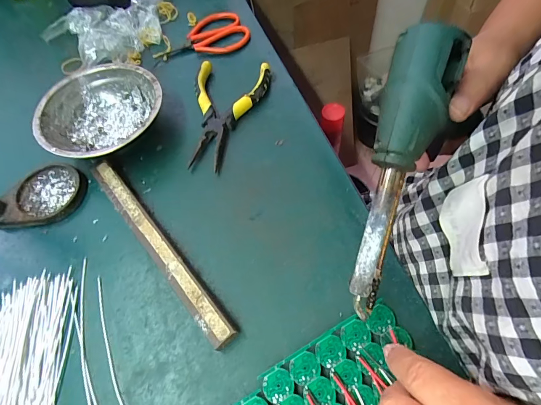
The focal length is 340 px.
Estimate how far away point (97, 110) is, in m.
0.336
